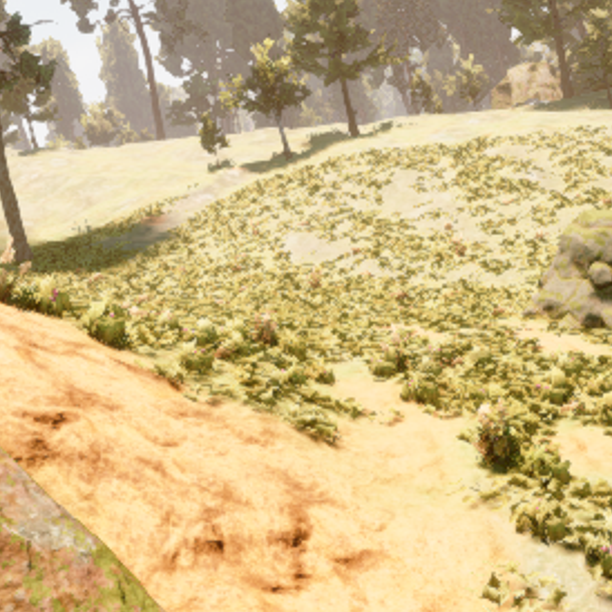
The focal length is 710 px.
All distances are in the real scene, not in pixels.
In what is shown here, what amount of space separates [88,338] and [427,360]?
6.30 meters

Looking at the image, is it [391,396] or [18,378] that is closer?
[18,378]

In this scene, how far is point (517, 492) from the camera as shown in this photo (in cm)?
919

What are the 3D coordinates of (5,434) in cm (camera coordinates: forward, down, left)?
(715, 123, 289)

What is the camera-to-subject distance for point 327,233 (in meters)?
28.9

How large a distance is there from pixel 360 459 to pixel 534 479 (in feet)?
7.74

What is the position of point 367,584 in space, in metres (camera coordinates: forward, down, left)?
(7.65, 2.94, -0.67)

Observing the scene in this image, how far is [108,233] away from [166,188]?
7.66 metres

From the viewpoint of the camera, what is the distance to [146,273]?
28.8 meters

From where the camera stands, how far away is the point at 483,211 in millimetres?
28325

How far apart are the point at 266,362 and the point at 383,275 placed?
12244 millimetres

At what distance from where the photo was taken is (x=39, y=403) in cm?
782

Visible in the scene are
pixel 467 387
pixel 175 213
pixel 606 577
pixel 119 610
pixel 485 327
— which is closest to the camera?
pixel 119 610

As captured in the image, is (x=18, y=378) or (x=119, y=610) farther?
(x=18, y=378)

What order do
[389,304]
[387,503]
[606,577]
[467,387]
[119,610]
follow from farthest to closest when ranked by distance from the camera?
[389,304]
[467,387]
[387,503]
[606,577]
[119,610]

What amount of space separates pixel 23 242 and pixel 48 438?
92.7 feet

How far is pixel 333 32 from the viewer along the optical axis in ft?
152

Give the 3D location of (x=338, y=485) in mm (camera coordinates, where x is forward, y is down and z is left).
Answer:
(9100, 2263, -430)

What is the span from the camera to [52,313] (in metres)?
10.7

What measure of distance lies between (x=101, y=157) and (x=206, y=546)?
168 ft

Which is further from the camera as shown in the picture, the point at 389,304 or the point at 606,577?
the point at 389,304

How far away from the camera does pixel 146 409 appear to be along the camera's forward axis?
28.8ft

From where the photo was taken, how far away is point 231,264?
28.7 m
